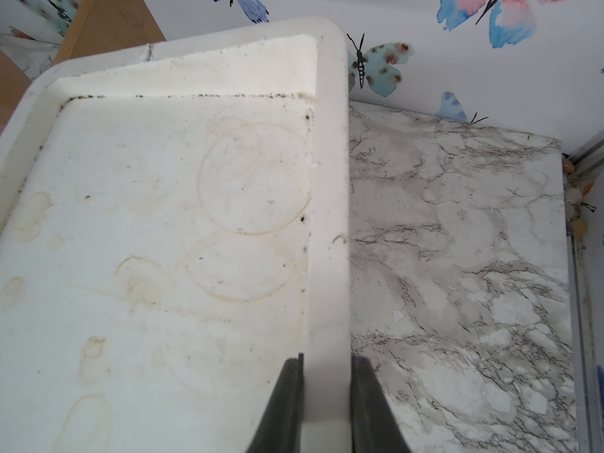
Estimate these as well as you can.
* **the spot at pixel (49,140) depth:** 0.178 m.
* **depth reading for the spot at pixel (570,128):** 0.374 m.
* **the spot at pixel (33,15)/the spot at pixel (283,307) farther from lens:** The spot at pixel (33,15).
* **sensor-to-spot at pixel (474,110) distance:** 0.406 m.
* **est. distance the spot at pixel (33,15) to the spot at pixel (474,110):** 0.786 m.
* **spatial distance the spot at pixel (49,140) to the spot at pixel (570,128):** 0.598 m.
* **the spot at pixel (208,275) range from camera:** 0.130 m.
